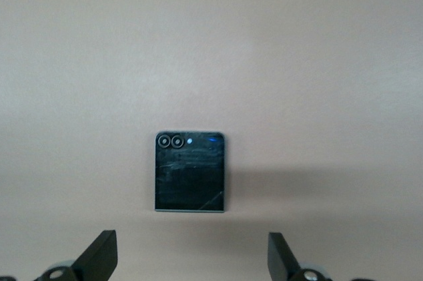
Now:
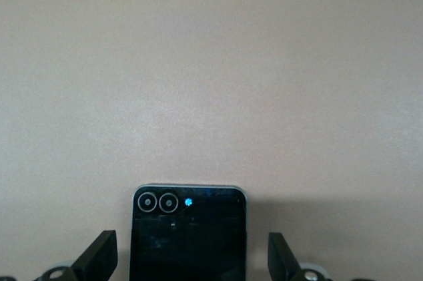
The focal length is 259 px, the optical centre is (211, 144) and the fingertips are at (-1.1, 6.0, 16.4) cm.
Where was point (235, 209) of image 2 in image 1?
[218, 146]
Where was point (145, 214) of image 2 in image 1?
[163, 148]
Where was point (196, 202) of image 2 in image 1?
[194, 141]
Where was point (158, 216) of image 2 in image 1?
[171, 150]
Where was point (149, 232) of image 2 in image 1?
[165, 162]
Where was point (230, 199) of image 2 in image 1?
[215, 139]
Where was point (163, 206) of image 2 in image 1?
[174, 143]
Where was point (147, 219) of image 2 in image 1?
[165, 151]
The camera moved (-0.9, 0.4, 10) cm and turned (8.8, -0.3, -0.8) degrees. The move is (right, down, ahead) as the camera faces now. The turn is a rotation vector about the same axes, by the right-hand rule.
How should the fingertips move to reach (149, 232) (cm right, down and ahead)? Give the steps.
Match in image 1: (165, 162)
Lens distortion: small
With the camera's turn undone = (165, 162) rotated by (-8.8, 0.3, 0.8) degrees = (165, 202)
Shift in y = 202 - 232 = -30 px
Pixels from centre = 202 - 144 = 58 px
Depth = (focal length * move down - pixels from centre * move ahead) / shift = (259 * 0.4 - 58 * 10) / (-30) = (103.6 - 580) / (-30) = -476.4 / (-30) = 15.9 cm
Right of the camera = (x - centre x) * depth / focal length = (149 - 211) * 15.9 / 259 = -3.8 cm
Down from the camera = (y - centre y) * depth / focal length = (232 - 144) * 15.9 / 259 = 5.4 cm
Offset = (right, down, depth) - fingertips = (-3.8, 5.4, 15.9) - (-1.1, 6.0, 16.4) = (-2.7, -0.6, -0.5) cm
Would the fingertips close on that exact spot? maybe
